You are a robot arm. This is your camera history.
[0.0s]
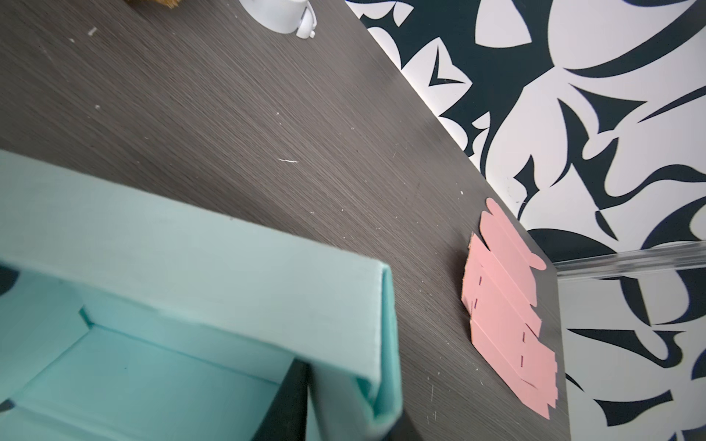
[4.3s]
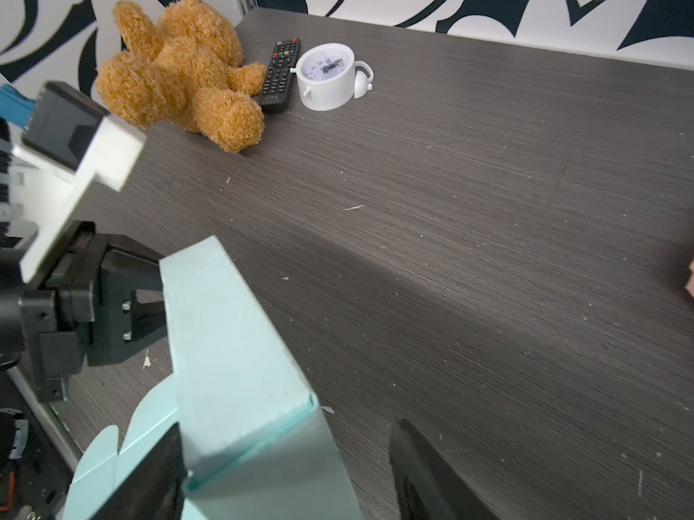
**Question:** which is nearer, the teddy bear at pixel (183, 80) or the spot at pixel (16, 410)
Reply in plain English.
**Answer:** The spot at pixel (16, 410) is the nearer one.

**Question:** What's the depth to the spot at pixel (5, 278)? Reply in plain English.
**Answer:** Maybe 0.134 metres.

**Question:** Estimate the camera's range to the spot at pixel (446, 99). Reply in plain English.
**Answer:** About 0.450 metres from the camera.

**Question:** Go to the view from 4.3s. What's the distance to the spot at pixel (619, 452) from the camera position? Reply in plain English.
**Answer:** 0.265 metres.

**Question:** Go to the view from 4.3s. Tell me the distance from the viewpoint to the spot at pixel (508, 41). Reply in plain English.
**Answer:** The camera is 0.524 metres from the spot at pixel (508, 41).

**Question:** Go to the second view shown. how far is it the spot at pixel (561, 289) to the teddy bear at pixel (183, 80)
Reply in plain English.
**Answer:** Looks like 0.503 metres.

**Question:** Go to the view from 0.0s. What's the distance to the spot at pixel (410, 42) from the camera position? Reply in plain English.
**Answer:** It's 0.474 metres away.

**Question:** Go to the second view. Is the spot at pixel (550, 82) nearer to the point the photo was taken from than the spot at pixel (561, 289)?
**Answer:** No.

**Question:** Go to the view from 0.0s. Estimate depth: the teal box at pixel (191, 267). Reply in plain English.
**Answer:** It's roughly 0.085 metres from the lens.

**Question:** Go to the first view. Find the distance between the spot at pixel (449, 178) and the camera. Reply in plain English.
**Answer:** 0.466 metres from the camera.

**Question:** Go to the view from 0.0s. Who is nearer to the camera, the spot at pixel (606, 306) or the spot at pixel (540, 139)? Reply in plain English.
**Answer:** Should be the spot at pixel (540, 139).

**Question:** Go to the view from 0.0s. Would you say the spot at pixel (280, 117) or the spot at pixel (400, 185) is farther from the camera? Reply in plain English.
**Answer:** I think the spot at pixel (400, 185).

